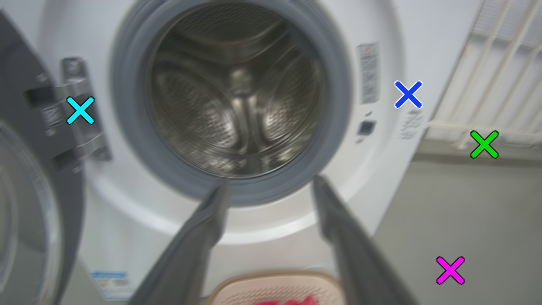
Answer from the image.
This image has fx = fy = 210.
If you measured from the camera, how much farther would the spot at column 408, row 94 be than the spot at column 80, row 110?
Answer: roughly 0.047 m
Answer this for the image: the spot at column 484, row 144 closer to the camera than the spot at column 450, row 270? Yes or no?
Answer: no
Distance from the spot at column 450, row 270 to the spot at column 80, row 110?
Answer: roughly 0.975 m
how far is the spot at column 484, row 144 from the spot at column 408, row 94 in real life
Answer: roughly 1.708 m
